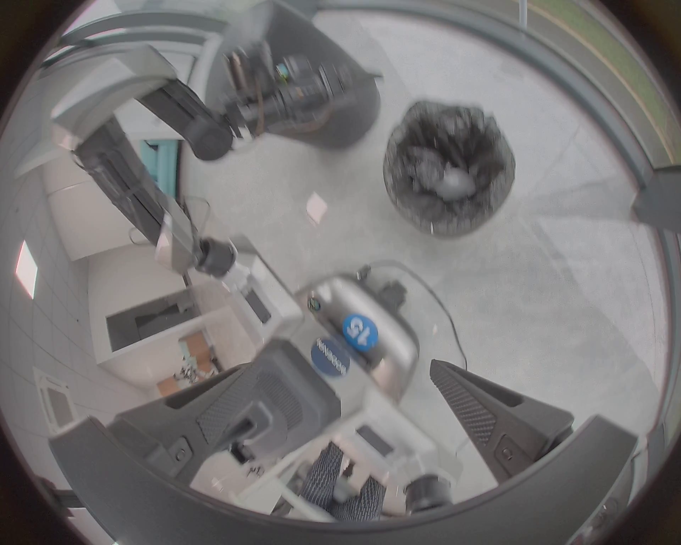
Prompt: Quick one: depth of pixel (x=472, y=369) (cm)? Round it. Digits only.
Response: 52

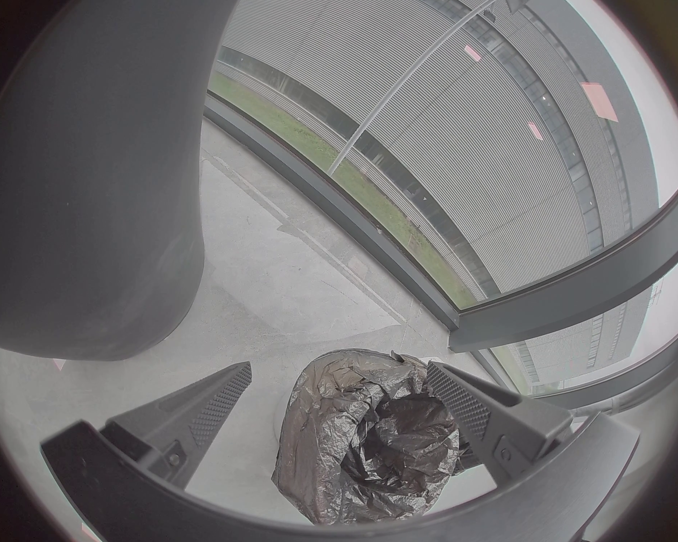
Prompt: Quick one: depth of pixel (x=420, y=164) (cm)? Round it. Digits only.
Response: 44

